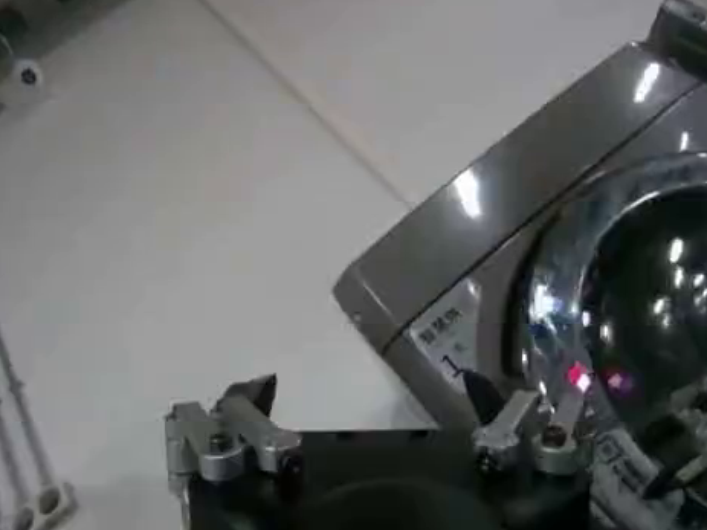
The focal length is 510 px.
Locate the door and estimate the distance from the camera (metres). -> (x=689, y=303), 0.7m
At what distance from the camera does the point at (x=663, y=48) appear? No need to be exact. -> 0.8m
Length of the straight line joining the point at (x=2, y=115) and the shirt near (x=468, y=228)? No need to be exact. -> shirt not visible
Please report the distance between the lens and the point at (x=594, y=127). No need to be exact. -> 0.8m
